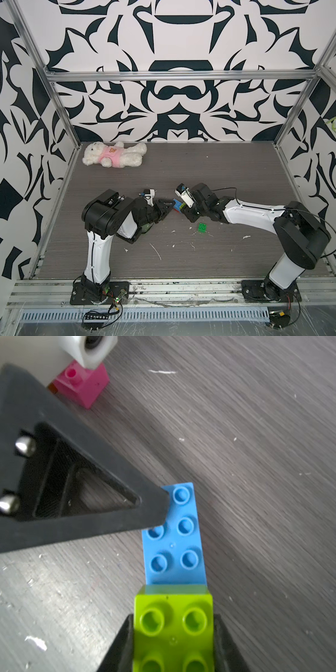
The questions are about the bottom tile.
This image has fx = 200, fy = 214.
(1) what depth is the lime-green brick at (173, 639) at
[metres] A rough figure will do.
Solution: 0.08m
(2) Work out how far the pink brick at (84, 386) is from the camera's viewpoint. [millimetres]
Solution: 158mm
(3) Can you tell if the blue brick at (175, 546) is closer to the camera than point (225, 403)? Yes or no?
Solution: yes
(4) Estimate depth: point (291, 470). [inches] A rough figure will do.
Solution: 6in
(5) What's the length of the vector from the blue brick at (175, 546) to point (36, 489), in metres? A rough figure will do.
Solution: 0.07m
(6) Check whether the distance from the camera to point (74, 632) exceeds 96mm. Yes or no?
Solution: yes
